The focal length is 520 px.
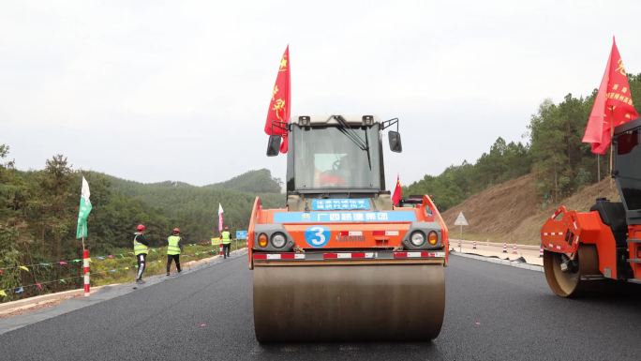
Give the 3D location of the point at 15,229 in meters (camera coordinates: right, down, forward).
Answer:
(-15.90, 2.54, 27.25)

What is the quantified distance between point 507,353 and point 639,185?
11.0ft

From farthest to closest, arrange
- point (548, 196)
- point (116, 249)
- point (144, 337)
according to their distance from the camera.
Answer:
point (116, 249)
point (548, 196)
point (144, 337)

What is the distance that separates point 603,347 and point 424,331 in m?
1.79

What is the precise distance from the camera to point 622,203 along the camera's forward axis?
7121 mm

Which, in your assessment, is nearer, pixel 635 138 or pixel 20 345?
pixel 20 345

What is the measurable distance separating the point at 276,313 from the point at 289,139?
2.40 m

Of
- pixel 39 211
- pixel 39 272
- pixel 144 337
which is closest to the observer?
pixel 144 337

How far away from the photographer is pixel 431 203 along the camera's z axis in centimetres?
561

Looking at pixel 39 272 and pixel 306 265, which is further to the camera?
pixel 39 272

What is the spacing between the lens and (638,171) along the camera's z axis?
6.74 metres

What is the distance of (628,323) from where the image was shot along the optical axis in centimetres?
626

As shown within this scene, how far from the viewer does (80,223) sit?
12.8m

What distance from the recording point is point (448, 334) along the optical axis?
5.73 meters

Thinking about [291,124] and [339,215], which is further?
[291,124]

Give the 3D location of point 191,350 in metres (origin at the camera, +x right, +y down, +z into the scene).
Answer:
(-1.28, 1.69, 5.21)

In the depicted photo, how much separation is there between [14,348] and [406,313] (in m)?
4.13

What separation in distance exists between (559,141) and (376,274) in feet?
176

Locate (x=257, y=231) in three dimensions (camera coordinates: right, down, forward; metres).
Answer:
(-0.60, 0.48, 4.93)

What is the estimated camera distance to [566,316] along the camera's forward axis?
6.84m

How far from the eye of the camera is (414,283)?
4.75m

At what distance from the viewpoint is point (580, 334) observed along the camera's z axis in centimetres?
570

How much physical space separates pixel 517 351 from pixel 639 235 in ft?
8.92
